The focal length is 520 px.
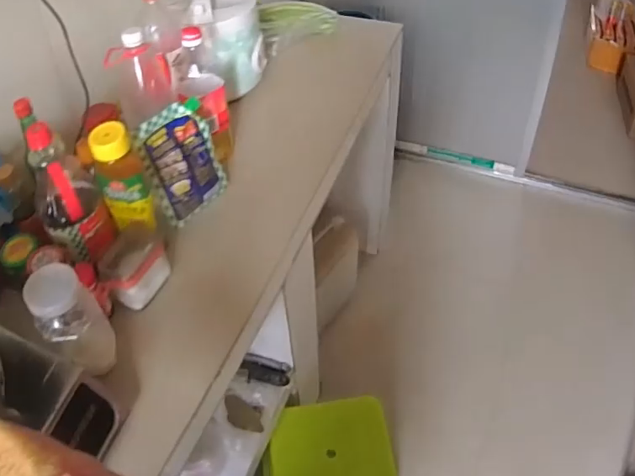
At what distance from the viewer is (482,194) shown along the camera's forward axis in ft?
6.266

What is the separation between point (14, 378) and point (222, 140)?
0.527 metres

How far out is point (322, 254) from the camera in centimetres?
143.3

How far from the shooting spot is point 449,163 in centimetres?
200.3

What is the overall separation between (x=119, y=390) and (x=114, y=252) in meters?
0.199

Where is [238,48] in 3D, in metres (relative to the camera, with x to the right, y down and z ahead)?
(-0.151, -0.365, 0.945)

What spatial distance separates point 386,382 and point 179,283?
914 mm

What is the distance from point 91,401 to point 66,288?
0.133 metres

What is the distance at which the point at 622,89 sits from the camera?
2208 mm

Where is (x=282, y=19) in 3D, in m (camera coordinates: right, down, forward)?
(-0.081, -0.522, 1.162)

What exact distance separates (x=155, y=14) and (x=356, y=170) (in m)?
0.796

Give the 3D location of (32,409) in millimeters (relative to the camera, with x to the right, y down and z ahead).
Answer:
(-321, 206, 508)

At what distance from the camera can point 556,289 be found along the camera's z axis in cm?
157.7

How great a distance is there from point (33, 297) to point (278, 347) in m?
0.577

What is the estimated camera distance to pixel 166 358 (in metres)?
0.654

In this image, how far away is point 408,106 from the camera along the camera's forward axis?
1.982 meters

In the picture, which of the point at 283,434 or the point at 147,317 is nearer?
the point at 147,317

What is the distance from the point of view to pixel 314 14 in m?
1.191

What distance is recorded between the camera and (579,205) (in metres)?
1.804
